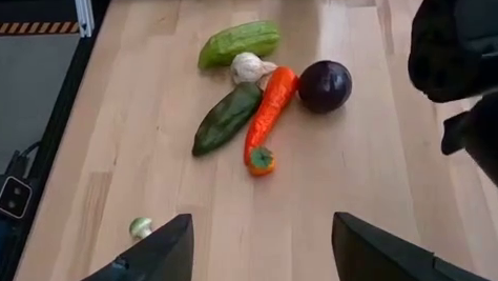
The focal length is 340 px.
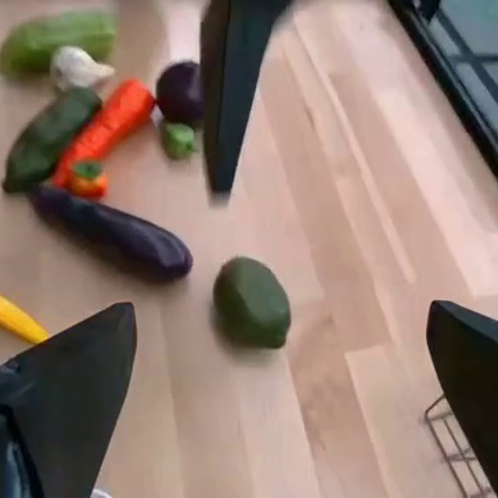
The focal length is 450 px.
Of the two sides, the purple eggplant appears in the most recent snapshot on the left.
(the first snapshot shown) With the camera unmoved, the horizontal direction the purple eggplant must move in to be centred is left.
